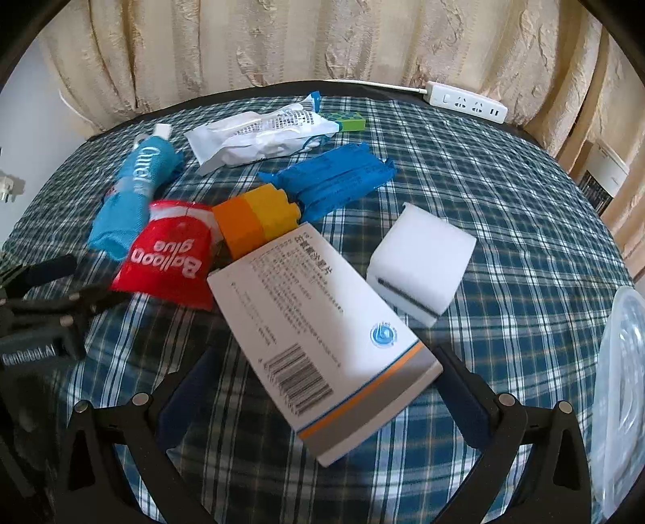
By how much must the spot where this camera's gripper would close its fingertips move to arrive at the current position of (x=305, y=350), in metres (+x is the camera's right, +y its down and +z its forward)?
(-0.008, -0.006, -0.035)

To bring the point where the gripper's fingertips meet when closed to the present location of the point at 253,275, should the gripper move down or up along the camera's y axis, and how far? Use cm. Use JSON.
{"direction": "up", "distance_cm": 3.5}

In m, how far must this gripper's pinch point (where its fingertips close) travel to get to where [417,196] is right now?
0.130

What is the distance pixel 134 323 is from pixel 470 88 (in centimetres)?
59.8

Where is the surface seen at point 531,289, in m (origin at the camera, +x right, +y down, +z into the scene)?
(0.150, 0.012, 0.132)

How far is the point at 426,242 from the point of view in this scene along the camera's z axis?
0.116m

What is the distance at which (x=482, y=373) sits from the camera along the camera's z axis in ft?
0.342

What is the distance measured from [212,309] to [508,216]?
242 mm

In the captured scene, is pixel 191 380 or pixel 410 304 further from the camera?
pixel 410 304

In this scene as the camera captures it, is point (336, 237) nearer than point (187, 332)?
No

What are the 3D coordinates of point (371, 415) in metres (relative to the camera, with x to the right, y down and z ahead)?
(0.018, 0.052, 0.079)

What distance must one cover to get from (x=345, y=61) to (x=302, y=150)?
29.5 centimetres

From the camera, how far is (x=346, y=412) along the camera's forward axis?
0.080 meters

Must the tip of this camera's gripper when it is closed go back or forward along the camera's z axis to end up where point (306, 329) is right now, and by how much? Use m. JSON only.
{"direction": "back", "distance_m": 0.030}

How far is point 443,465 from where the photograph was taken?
80 mm

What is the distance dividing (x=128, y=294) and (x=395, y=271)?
16.5 centimetres

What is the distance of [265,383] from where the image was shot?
3.41 inches

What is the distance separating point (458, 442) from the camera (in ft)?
0.281

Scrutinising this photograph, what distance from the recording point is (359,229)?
15.8 cm

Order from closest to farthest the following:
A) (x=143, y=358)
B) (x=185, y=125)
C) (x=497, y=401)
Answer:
1. (x=497, y=401)
2. (x=143, y=358)
3. (x=185, y=125)

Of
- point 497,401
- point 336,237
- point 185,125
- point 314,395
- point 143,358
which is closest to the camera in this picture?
point 497,401

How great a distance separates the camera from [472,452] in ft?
0.267

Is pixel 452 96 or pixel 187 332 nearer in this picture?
pixel 187 332

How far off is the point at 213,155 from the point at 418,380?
0.619ft

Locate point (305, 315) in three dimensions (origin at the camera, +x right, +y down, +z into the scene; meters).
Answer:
(-0.007, 0.018, 0.103)

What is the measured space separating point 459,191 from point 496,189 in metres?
0.057

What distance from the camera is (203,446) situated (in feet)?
0.280
